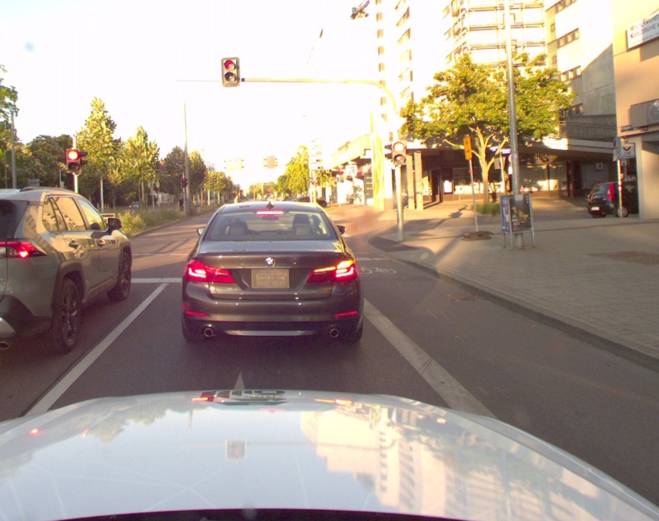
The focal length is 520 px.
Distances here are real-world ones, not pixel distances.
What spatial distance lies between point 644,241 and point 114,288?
450 inches

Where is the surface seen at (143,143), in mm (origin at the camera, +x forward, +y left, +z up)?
(32570, 12580, 7698)

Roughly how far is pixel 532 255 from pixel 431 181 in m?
42.4

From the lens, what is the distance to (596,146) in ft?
129

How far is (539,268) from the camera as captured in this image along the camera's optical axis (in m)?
9.82

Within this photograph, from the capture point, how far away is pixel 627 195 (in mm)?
23319

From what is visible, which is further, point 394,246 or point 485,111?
point 485,111

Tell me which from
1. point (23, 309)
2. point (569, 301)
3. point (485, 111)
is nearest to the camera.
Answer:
point (23, 309)

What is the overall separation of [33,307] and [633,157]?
22.3m

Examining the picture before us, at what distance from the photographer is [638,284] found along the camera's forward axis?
811cm

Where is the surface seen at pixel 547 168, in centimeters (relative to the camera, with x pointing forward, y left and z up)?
(5097, -1909, 858)

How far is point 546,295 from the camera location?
7.65 meters

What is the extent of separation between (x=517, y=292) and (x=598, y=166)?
1769 inches

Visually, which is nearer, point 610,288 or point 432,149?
point 610,288

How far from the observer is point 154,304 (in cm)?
717

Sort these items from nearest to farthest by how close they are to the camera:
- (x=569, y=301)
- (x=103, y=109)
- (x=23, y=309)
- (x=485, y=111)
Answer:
1. (x=23, y=309)
2. (x=569, y=301)
3. (x=103, y=109)
4. (x=485, y=111)

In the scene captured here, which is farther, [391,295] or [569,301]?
[391,295]

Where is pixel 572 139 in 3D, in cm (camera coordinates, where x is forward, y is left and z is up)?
(3888, -1627, 849)

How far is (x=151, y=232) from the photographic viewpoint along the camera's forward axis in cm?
2176

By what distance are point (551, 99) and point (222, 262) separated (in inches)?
1250

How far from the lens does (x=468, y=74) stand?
31806 mm

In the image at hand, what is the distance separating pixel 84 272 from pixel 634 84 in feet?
64.4

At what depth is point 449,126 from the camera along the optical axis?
33.1 meters
